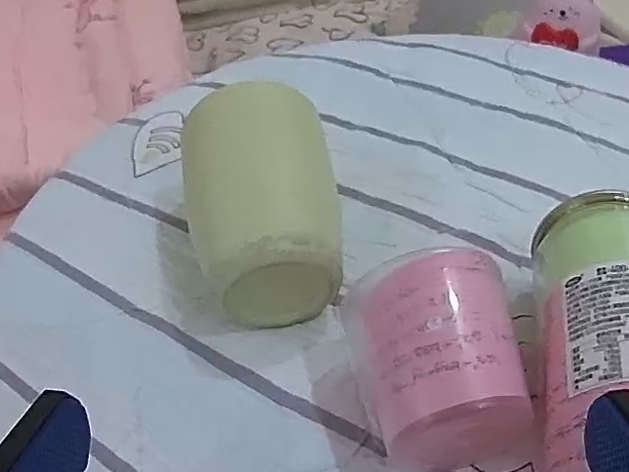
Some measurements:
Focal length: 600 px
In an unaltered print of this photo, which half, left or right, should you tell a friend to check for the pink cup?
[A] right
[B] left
A
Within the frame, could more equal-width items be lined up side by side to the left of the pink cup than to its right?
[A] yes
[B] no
A
